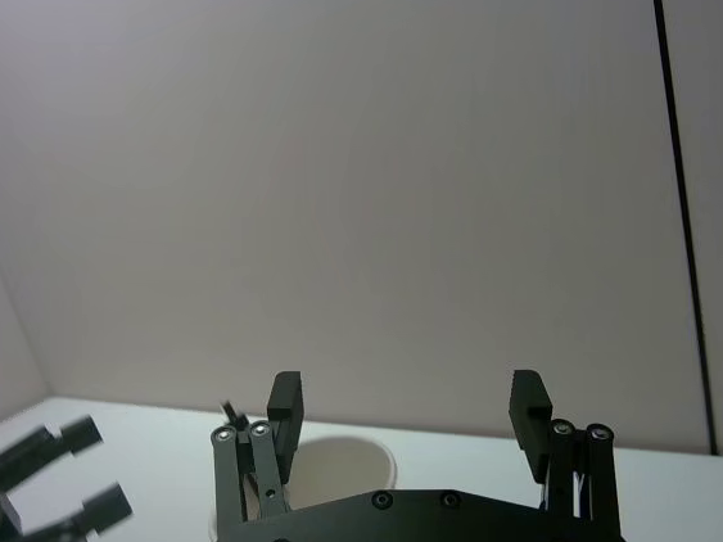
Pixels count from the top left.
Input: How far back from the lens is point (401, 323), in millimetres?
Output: 458 mm
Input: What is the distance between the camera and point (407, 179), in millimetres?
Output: 409 mm
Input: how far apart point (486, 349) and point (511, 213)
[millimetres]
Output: 119 mm
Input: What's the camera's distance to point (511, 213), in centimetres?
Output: 37.4 cm
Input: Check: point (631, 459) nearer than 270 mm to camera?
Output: no
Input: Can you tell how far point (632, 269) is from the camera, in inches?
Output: 13.4 in
